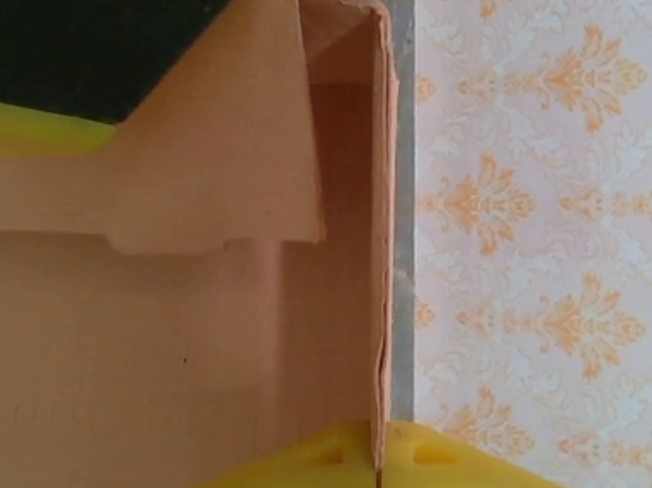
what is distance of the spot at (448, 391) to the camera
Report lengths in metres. 0.416 metres.
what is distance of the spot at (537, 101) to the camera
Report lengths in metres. 0.377 metres.
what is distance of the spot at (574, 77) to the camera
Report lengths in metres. 0.366 metres.
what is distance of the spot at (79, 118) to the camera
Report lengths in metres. 0.067 metres.
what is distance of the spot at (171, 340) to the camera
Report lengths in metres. 0.135 metres.
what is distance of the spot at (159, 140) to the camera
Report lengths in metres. 0.090 metres.
